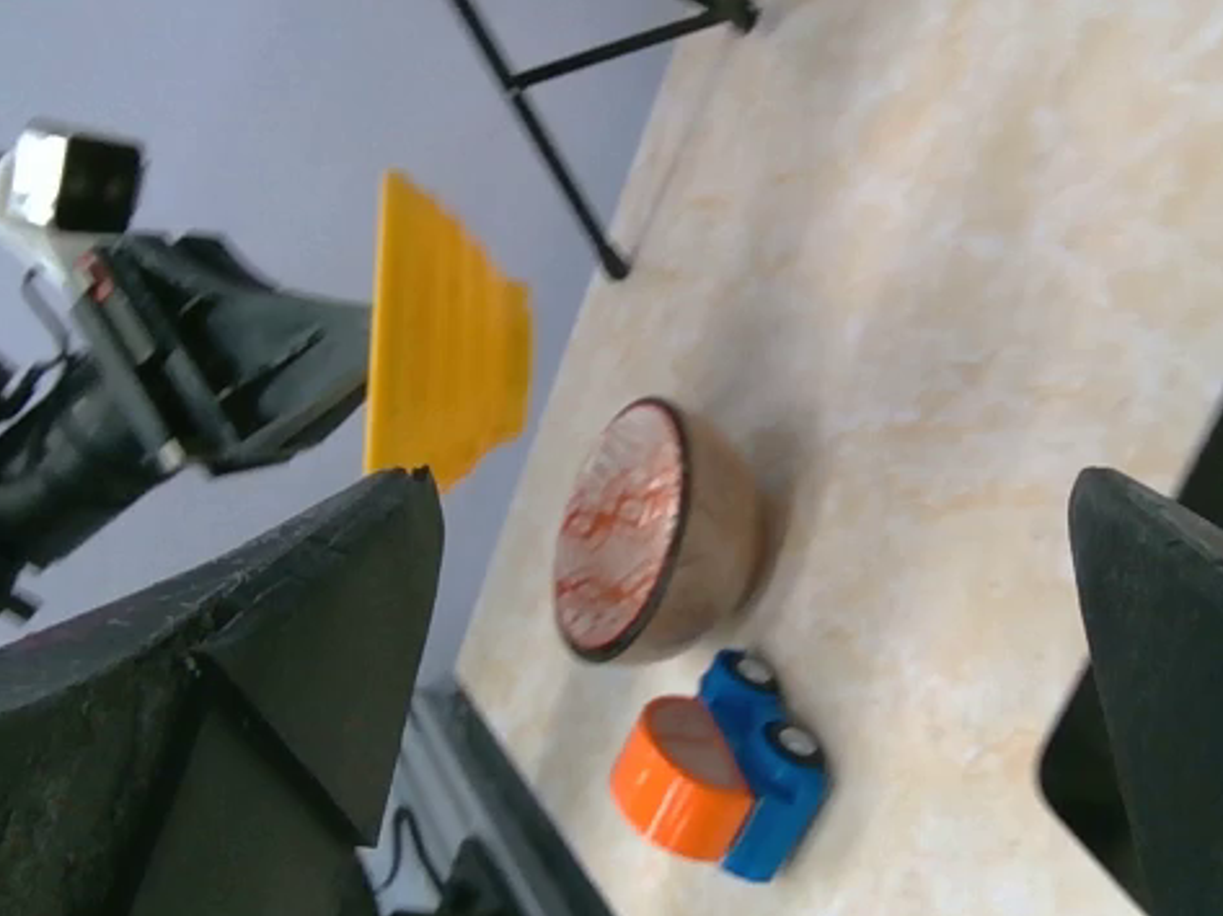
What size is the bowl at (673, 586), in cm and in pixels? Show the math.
True size ≈ 11.5 cm
Edge pixels: (622, 660), (702, 417)
Size in the image = √((702 − 622)² + (660 − 417)²) = 256 px
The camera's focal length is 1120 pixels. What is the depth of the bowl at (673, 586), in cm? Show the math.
Depth = focal length × true size / size in the image = 1120 × 11.5 / 256 = 50.3 cm
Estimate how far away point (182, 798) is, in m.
0.08
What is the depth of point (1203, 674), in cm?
10.3
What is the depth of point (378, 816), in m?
0.12
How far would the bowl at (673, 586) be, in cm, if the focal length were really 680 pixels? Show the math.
Depth = focal length × true size / size in the image = 680 × 11.5 / 256 = 30.5 cm
